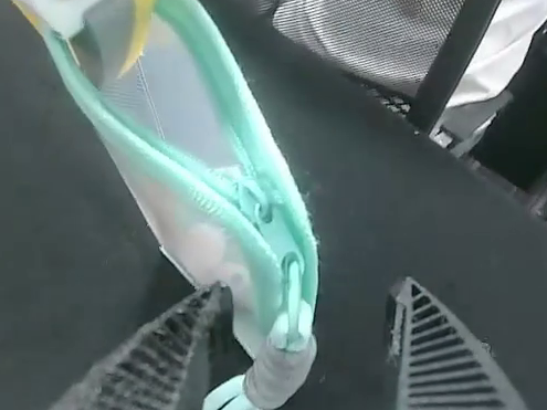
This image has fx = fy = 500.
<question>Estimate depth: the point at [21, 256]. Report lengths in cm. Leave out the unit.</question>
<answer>29.9</answer>
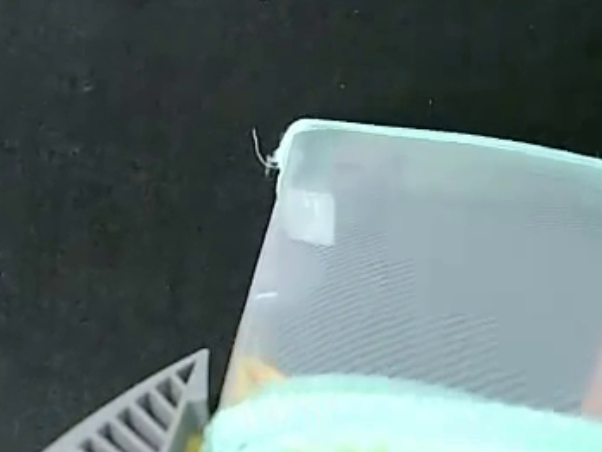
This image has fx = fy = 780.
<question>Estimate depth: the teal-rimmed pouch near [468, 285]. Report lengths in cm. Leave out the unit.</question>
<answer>26.4</answer>
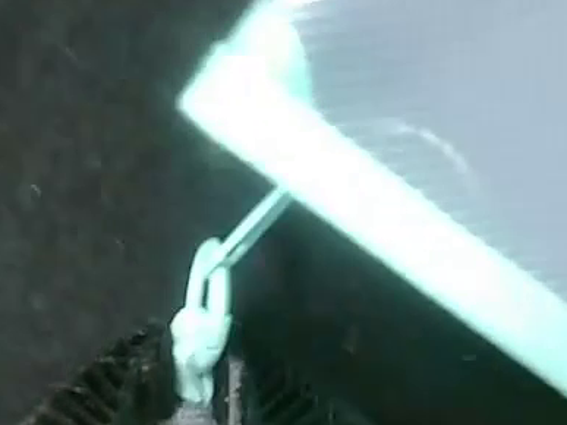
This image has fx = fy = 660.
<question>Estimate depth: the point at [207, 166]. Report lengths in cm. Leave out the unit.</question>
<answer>13.9</answer>
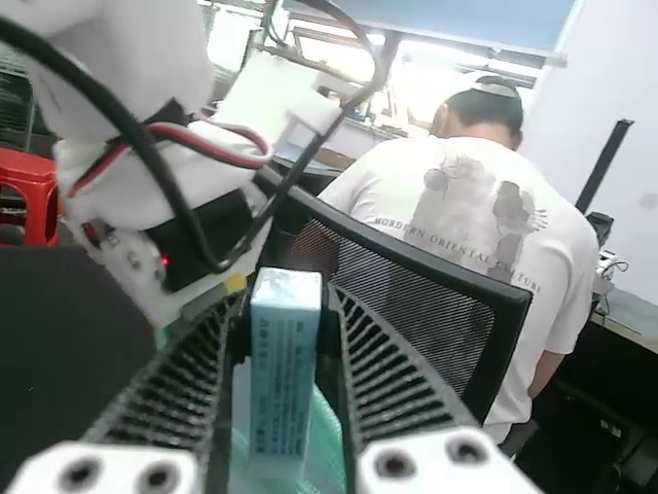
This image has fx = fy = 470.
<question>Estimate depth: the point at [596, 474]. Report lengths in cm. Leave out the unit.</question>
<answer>135.4</answer>
